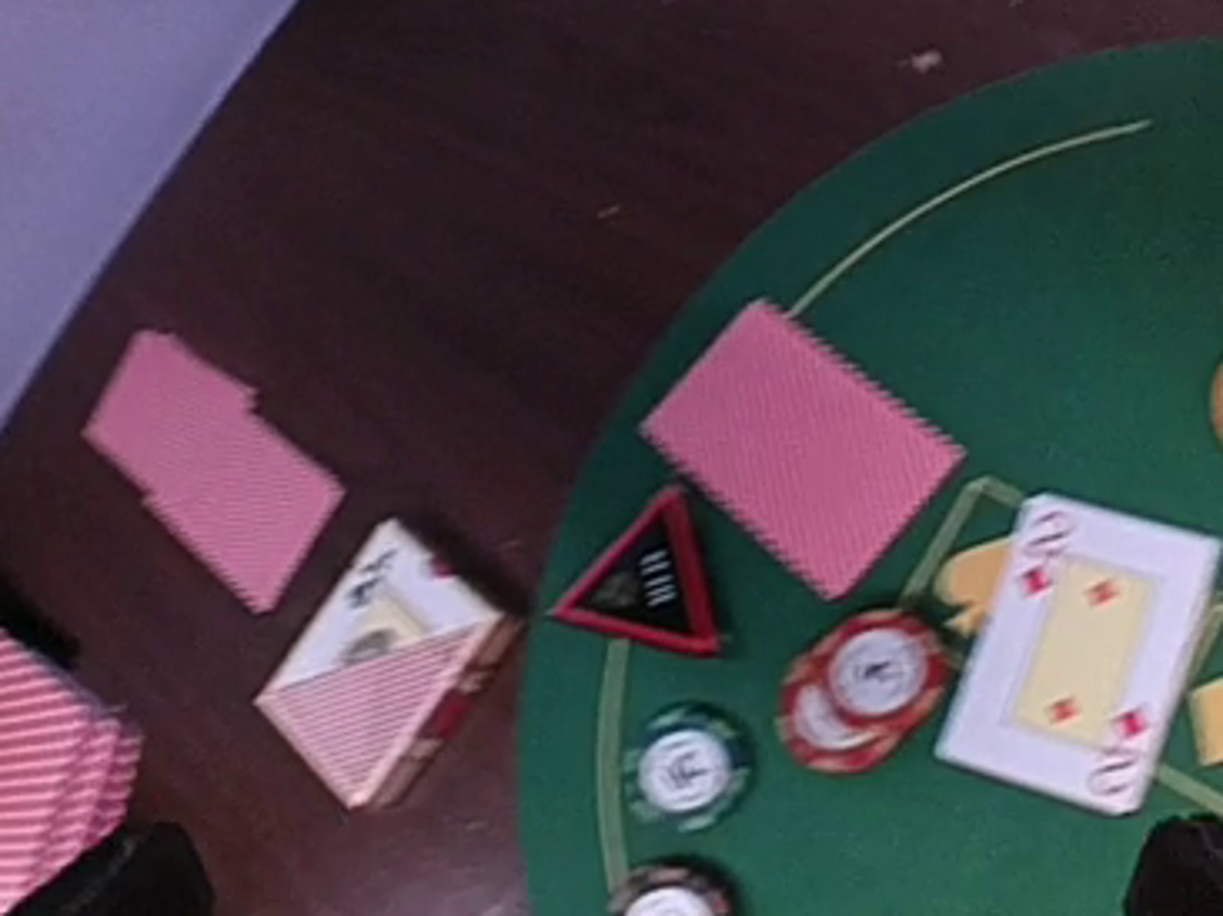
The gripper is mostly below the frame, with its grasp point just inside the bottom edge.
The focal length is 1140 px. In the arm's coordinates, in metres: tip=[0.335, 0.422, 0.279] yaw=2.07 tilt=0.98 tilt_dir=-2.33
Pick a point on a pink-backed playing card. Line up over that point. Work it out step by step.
Pink-backed playing card: at (810, 452)
Spot straight below the gripper: (1041, 857)
Gap right in the image ≈ -0.063 m
Gap up in the image ≈ 0.141 m
Image right, in the arm's axes = (cos(yaw), sin(yaw)) = (cos(2.07), sin(2.07)) = (-0.479, 0.878)
Image up, in the arm's axes = (-sin(yaw), cos(yaw)) = (-0.878, -0.479)
Move = gap right * image right + gap up * image up = -0.063 * (-0.479, 0.878) + 0.141 * (-0.878, -0.479) = (-0.094, -0.123) m
New position = tip + move = (0.335, 0.422) + (-0.094, -0.123) = (0.241, 0.299) m
Distance to move = sqrt((-0.094)^2 + (-0.123)^2) = 0.155 m
Lined up before the move (within 0.02 m)? 0.155 >= 0.02, so no
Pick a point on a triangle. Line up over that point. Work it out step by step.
Triangle: at (646, 593)
Spot straight below the gripper: (1041, 857)
Gap right in the image ≈ -0.120 m
Gap up in the image ≈ 0.097 m
Image right, in the arm's axes = (cos(yaw), sin(yaw)) = (cos(2.07), sin(2.07)) = (-0.479, 0.878)
Image up, in the arm's axes = (-sin(yaw), cos(yaw)) = (-0.878, -0.479)
Move = gap right * image right + gap up * image up = -0.120 * (-0.479, 0.878) + 0.097 * (-0.878, -0.479) = (-0.028, -0.152) m
New position = tip + move = (0.335, 0.422) + (-0.028, -0.152) = (0.307, 0.270) m
Distance to move = sqrt((-0.028)^2 + (-0.152)^2) = 0.155 m
Lined up before the move (within 0.02 m)? 0.155 >= 0.02, so no
